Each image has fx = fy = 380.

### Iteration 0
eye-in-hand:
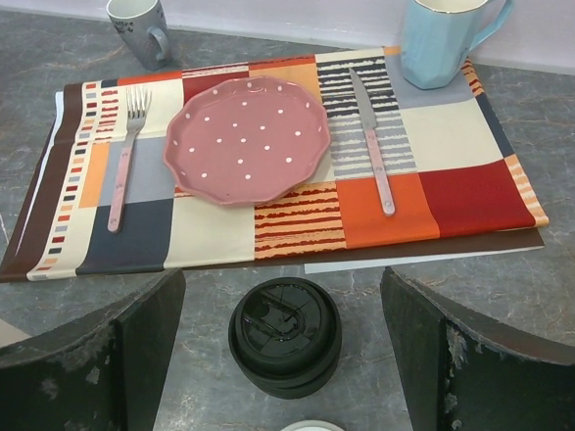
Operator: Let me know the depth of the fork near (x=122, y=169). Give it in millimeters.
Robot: 457 mm

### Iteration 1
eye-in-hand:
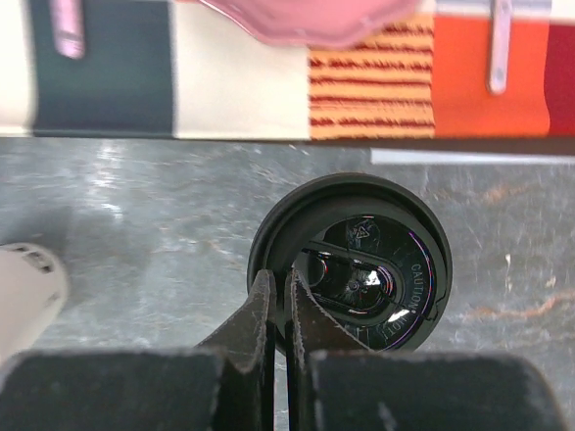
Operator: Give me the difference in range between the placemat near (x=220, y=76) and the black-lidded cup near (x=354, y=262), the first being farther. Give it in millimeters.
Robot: 103 mm
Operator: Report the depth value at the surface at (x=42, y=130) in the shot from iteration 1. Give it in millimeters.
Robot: 248 mm

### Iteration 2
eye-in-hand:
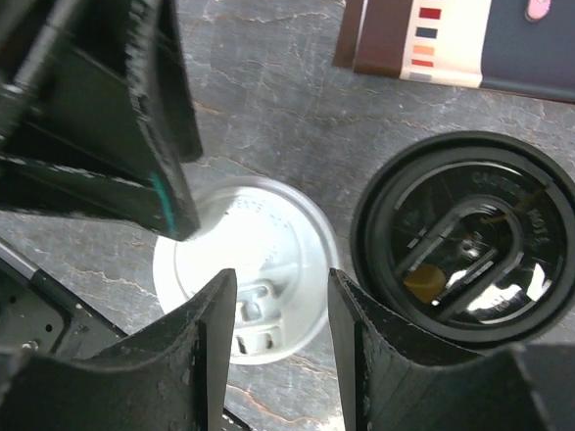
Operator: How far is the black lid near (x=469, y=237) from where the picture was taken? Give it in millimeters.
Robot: 142 mm
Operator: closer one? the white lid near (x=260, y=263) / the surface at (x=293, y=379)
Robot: The white lid near (x=260, y=263)
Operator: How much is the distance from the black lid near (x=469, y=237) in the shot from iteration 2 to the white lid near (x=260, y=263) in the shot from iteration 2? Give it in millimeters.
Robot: 87 mm
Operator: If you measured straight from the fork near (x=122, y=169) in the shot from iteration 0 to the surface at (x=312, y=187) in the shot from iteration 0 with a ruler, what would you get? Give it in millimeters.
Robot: 228 mm

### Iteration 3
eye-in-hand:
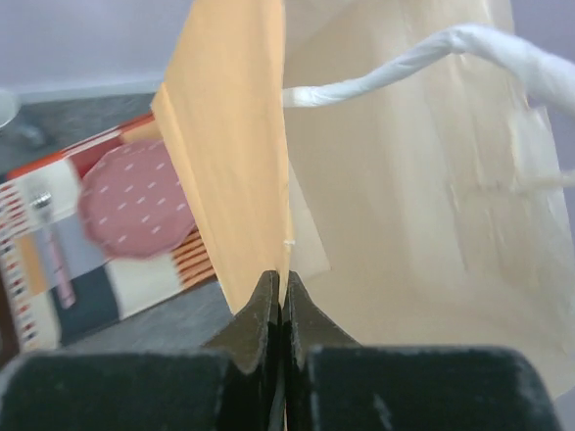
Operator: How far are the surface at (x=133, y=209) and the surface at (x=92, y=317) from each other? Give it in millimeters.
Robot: 167 mm
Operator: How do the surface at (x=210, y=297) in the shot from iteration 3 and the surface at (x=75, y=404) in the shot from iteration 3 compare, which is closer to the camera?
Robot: The surface at (x=75, y=404) in the shot from iteration 3
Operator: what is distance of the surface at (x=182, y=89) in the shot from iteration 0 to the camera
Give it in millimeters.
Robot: 525 mm
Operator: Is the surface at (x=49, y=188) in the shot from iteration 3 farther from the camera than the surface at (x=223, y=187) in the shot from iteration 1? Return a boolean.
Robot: True
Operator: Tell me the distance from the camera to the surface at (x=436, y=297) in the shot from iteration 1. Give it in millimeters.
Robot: 164 mm
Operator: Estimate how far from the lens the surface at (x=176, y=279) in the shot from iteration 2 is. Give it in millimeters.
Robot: 179 mm
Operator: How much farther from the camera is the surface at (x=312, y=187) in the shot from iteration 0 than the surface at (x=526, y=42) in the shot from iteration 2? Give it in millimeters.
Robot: 171 mm
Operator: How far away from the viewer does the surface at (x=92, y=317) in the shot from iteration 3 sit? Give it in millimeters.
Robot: 537 mm
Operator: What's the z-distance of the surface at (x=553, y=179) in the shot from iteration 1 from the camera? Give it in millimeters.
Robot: 310 mm
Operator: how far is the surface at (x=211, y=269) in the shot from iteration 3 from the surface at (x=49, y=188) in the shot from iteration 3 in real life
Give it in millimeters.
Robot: 298 mm
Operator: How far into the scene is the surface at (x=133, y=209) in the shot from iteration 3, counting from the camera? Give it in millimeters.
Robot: 582 mm
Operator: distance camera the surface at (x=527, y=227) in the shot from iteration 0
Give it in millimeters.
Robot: 376 mm
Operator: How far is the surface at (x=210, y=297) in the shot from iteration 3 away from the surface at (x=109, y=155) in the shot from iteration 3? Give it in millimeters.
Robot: 278 mm
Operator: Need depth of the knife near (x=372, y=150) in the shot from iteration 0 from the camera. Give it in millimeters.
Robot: 440 mm
